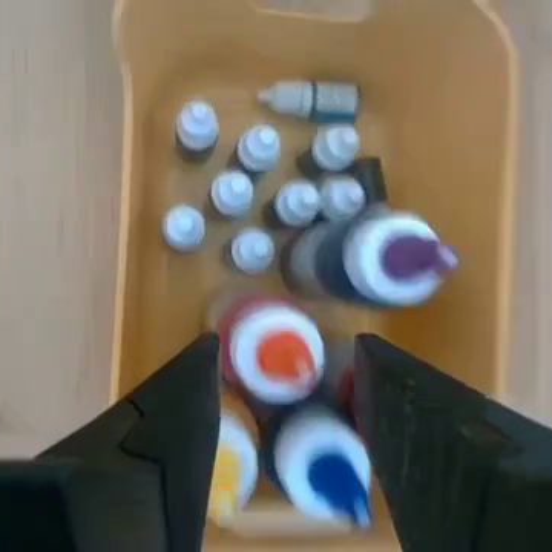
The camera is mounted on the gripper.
The distance separating the food coloring near (269,351) from the fingertips is 4.6 cm.
